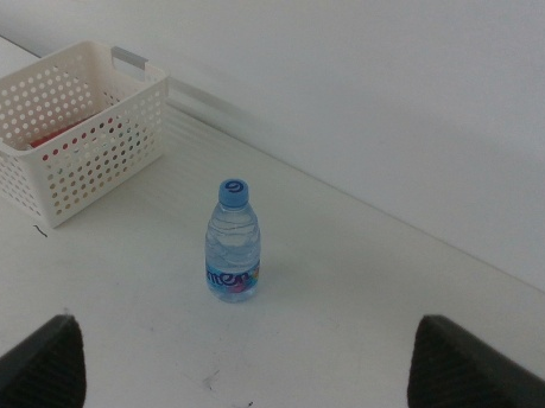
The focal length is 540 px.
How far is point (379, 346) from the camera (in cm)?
61.9
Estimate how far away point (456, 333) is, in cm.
10.4
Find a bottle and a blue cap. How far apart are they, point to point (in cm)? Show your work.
Bottle: pixel (234, 248), depth ≈ 57.0 cm
Blue cap: pixel (234, 189), depth ≈ 54.7 cm
Gap in the image plane ≈ 6.2 cm
Depth gap = 57.0 − 54.7 = 2.3 cm
Total distance = √(gap in the image plane² + depth gap²) = √(6.2² + 2.3²) = 6.6 cm
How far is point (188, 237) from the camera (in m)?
0.74
